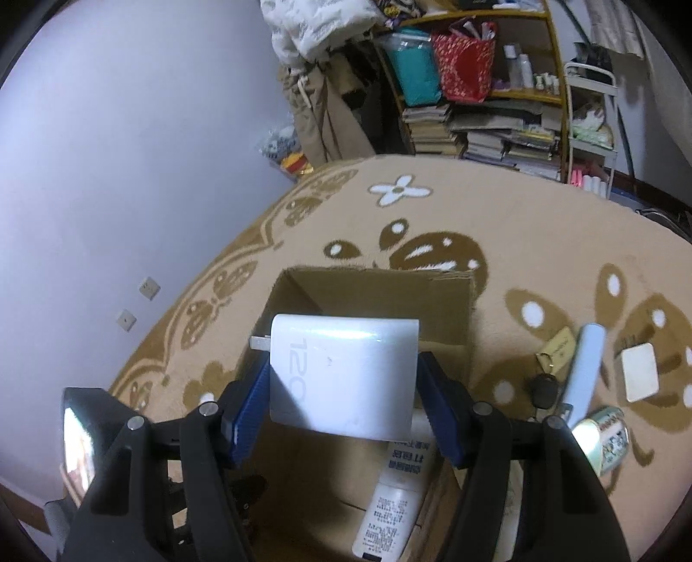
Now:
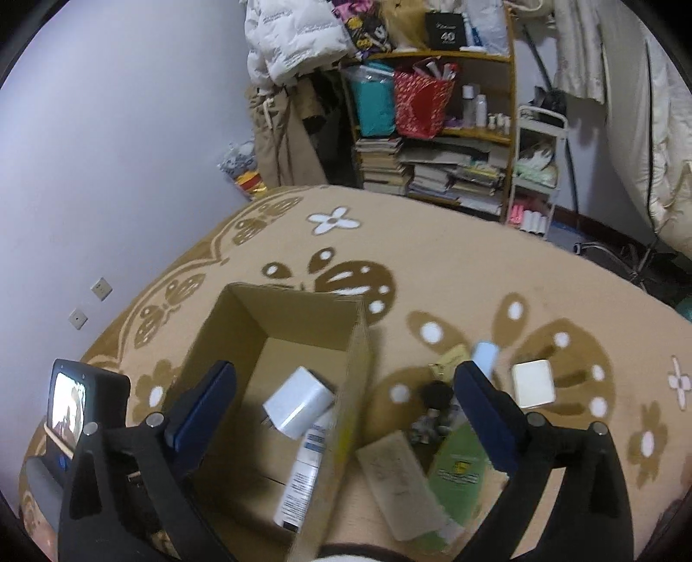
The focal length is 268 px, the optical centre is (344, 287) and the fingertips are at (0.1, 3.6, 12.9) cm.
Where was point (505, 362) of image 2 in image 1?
[610, 347]
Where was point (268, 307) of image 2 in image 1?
[338, 294]
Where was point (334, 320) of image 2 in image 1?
[430, 304]
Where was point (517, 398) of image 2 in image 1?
[625, 390]
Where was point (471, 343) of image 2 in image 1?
[575, 326]
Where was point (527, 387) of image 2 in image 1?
[634, 377]
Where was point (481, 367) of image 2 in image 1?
[591, 354]
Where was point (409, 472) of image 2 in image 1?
[515, 492]
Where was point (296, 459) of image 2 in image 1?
[378, 481]
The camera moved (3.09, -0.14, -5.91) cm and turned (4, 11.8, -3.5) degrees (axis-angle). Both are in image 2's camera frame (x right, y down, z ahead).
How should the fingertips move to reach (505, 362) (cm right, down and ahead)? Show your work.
In image 1: (610, 347)
Lens distortion: too large to triangulate
Depth by eye ≈ 25.6 cm
Right of the camera ≈ 18.4 cm
Down from the camera ≈ 8.6 cm
From the fingertips = (right, down, depth) − fingertips = (18.4, 8.6, 25.6) − (0.1, 3.6, 12.9) = (18.3, 5.0, 12.7) cm
Would closing now pinch that exact spot? no
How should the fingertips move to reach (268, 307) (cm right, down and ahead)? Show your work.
In image 1: (338, 294)
Lens distortion: too large to triangulate
Depth by eye ≈ 26.7 cm
Right of the camera ≈ -7.8 cm
Down from the camera ≈ 2.1 cm
From the fingertips = (right, down, depth) − fingertips = (-7.8, 2.1, 26.7) − (0.1, 3.6, 12.9) = (-7.9, -1.5, 13.8) cm
Would closing now pinch that exact spot? no
